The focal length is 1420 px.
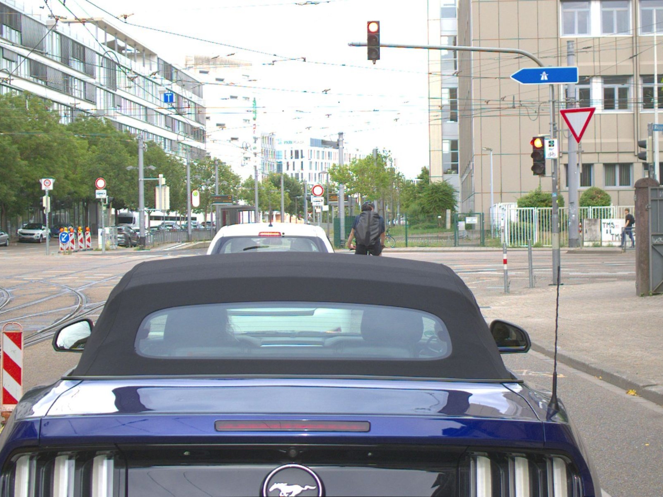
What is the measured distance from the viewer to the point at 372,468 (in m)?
3.53

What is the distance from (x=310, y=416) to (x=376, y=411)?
7.2 inches

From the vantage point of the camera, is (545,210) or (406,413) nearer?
(406,413)

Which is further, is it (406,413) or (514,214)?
(514,214)

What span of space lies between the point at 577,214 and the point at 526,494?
71.7m

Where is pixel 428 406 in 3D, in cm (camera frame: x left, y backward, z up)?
(-28, -407, -45)

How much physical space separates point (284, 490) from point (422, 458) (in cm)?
36

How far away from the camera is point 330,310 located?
4495mm

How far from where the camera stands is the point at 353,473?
360 centimetres

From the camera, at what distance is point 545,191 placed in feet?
243

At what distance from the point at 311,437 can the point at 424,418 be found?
0.41 meters

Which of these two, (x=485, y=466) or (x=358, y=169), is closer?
(x=485, y=466)

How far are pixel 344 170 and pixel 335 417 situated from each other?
7420 cm

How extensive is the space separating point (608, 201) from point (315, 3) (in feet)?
160

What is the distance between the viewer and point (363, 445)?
11.8 ft

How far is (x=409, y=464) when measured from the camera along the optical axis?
3.60 m

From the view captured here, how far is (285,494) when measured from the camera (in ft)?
11.8

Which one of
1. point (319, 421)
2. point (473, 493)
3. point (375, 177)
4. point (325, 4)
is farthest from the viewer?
point (375, 177)

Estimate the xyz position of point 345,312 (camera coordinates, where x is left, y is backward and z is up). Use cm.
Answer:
(-5, -454, -20)

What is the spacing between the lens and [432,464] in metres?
3.60

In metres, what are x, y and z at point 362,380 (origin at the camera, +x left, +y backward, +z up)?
(-0.09, -4.15, -0.38)

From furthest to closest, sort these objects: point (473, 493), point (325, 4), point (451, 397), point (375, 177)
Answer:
point (375, 177) > point (325, 4) > point (451, 397) > point (473, 493)

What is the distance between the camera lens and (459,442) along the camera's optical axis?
368 centimetres
